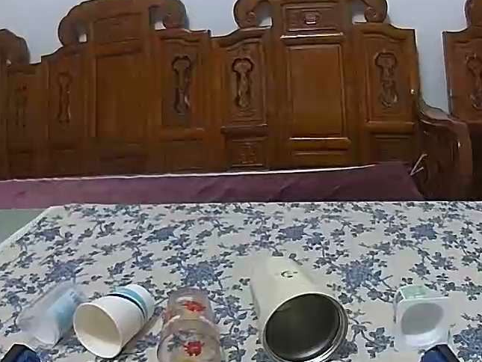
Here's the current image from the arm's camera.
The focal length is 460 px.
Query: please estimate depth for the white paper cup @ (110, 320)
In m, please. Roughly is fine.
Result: Around 0.49 m.
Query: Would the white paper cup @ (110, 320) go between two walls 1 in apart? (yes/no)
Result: no
